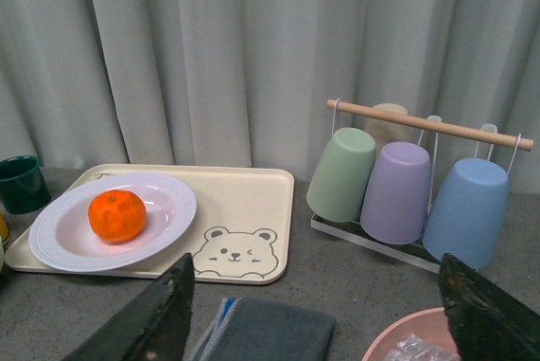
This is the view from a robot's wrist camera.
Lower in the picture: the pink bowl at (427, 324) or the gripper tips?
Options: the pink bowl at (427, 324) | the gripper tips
the pink bowl at (427, 324)
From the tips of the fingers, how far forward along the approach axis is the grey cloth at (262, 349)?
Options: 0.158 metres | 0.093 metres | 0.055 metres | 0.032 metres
0.158 metres
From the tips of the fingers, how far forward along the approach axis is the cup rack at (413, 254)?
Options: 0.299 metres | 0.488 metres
0.299 metres
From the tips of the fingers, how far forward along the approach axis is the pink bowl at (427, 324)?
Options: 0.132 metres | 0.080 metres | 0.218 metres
0.132 metres
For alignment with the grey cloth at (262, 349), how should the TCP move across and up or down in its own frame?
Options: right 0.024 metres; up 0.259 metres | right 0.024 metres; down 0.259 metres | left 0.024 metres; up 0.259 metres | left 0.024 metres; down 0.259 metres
left 0.024 metres; down 0.259 metres
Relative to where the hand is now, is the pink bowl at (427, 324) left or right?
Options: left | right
right
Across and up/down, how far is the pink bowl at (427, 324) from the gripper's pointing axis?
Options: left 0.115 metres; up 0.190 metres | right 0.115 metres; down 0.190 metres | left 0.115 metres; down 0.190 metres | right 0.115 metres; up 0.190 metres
right 0.115 metres; down 0.190 metres
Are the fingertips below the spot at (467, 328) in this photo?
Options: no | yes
no
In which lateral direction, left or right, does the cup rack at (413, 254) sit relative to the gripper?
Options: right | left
right
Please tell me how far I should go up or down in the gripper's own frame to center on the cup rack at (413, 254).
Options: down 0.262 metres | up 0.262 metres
down 0.262 metres
